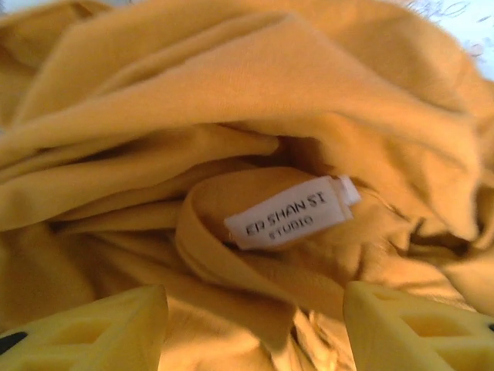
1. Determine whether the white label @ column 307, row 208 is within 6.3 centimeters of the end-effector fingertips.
Yes.
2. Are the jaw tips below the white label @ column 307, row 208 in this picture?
Yes.
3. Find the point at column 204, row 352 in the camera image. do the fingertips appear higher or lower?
Higher.
